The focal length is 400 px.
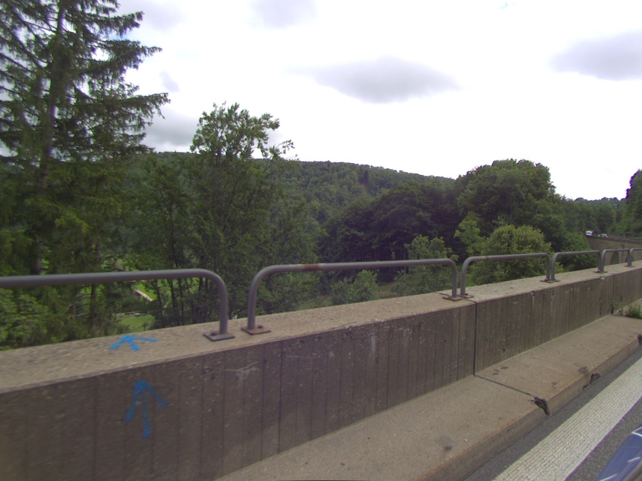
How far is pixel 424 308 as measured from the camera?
3704 cm

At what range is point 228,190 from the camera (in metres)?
24.4

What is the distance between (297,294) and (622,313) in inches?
597

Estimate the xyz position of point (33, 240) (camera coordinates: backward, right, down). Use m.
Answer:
(-13.41, -9.63, 0.01)

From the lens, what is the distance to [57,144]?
1443 centimetres

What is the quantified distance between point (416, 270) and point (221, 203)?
2629 centimetres

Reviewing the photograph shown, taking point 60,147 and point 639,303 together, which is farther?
point 60,147

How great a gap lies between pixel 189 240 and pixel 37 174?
363 inches

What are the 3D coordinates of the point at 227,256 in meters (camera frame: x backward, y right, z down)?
(-19.46, -4.57, 0.76)

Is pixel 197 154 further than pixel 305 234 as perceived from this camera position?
No

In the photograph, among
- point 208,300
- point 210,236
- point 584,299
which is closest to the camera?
point 584,299

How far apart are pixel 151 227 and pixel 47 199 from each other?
19.3ft

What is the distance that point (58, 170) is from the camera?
1296 cm

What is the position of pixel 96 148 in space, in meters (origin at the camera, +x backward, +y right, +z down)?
(-17.22, -9.69, -3.80)

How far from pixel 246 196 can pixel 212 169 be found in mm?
2469

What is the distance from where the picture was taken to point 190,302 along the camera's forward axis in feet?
69.6

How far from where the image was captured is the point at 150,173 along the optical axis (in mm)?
23706

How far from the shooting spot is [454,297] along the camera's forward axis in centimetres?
4183

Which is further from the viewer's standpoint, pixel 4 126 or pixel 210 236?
pixel 210 236

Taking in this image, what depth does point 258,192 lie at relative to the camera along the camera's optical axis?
21.7 metres

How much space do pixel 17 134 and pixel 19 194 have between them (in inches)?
120

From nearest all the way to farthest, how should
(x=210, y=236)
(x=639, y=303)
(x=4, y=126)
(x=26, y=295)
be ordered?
(x=639, y=303) → (x=26, y=295) → (x=4, y=126) → (x=210, y=236)

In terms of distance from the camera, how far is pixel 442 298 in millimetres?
35904
